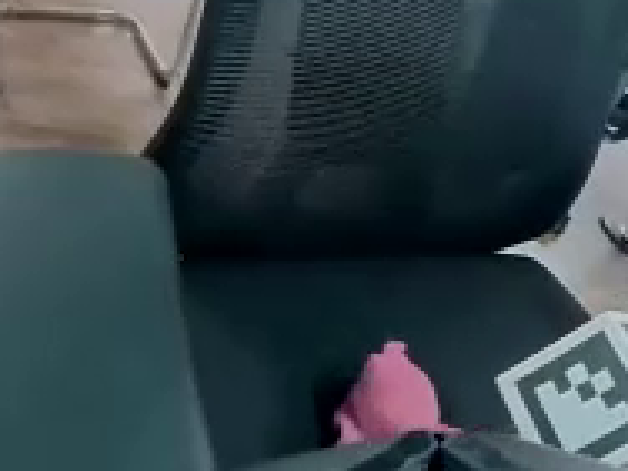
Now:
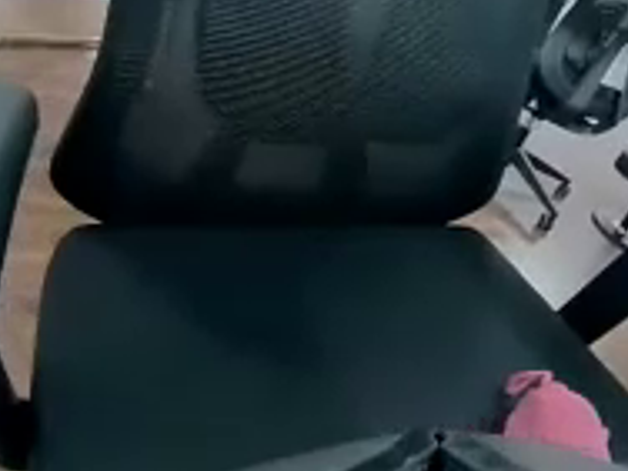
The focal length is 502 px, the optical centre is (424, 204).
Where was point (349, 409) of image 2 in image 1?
hidden
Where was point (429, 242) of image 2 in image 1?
[497, 273]
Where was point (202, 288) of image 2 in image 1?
[281, 323]
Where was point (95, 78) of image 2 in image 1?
[187, 88]
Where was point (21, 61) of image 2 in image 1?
[29, 34]
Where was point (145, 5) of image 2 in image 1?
[240, 7]
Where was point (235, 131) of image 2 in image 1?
[318, 151]
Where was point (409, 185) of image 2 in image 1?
[479, 207]
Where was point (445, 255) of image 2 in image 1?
[513, 287]
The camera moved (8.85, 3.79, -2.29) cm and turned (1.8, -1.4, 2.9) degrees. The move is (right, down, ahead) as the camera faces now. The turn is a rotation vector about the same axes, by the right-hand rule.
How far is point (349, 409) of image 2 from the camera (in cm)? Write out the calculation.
Same point in image 1: hidden, so can't triangulate
Estimated depth ≈ 35.2 cm
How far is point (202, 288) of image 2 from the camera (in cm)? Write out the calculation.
Same point in image 1: (281, 323)
Lens distortion: too large to triangulate
Estimated depth ≈ 39.1 cm
